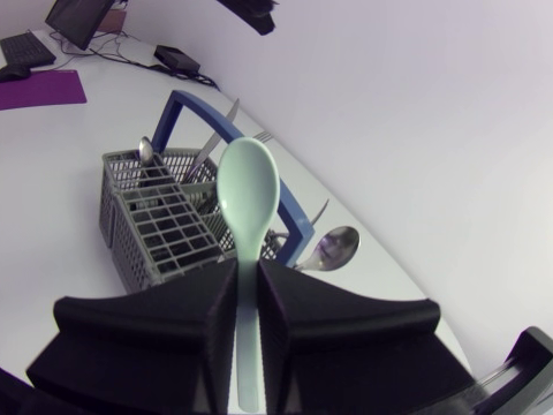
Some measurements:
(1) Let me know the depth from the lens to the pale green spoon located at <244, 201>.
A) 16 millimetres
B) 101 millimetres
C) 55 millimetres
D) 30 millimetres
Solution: B
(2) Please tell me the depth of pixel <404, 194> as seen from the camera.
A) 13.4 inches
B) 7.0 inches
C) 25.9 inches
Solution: C
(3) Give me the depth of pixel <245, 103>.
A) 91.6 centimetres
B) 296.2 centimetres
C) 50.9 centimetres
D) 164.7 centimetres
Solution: A
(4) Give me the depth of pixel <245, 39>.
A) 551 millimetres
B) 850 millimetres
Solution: B
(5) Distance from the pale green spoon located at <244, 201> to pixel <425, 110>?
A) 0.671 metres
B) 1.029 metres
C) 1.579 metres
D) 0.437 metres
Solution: A
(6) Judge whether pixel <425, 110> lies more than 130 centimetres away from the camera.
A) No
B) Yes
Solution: A
